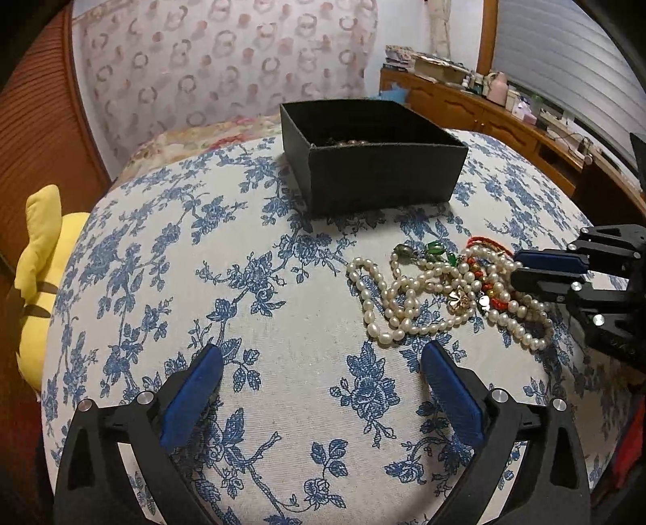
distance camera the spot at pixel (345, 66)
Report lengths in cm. 149.5 cm
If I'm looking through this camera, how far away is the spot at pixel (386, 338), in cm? 11.7 cm
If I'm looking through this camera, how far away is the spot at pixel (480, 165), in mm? 254 mm
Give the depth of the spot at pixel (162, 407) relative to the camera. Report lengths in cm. 6.2 cm
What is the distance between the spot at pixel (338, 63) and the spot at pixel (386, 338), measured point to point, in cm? 219.7 cm
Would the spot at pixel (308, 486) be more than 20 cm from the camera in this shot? nope
